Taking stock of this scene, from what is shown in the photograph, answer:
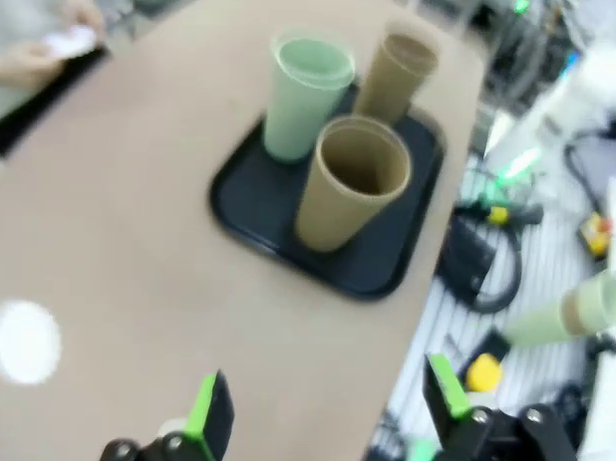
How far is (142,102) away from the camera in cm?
46.9

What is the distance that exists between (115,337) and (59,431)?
14.1 centimetres

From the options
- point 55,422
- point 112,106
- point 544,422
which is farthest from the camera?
point 112,106

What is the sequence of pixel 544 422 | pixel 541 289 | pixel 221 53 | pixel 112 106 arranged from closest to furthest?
1. pixel 544 422
2. pixel 112 106
3. pixel 221 53
4. pixel 541 289

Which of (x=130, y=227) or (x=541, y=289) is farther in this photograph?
(x=541, y=289)

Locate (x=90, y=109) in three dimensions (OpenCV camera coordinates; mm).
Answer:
(-321, -181, 448)

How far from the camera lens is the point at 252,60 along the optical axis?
0.54 metres

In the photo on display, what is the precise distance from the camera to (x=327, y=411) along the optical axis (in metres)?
0.37

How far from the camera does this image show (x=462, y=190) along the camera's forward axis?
0.72 metres

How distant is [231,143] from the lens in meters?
0.47

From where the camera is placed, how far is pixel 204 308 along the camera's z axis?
1.268 feet

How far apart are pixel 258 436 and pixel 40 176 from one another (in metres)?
0.43

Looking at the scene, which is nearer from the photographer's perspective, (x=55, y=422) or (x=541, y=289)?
(x=55, y=422)

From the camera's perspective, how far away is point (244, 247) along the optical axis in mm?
423

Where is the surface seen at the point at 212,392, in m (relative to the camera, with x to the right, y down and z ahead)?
(-0.031, 0.053, 0.108)

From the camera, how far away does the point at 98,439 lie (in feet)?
1.00

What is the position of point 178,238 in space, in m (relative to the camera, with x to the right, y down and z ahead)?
(-0.152, 0.009, 0.409)

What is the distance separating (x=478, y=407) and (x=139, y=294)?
1.230ft

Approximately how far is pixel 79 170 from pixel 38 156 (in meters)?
0.08

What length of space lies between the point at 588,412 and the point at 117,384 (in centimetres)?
83.4

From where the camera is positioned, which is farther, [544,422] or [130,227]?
[130,227]

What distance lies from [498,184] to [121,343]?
788mm

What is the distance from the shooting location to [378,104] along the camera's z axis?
0.46 metres
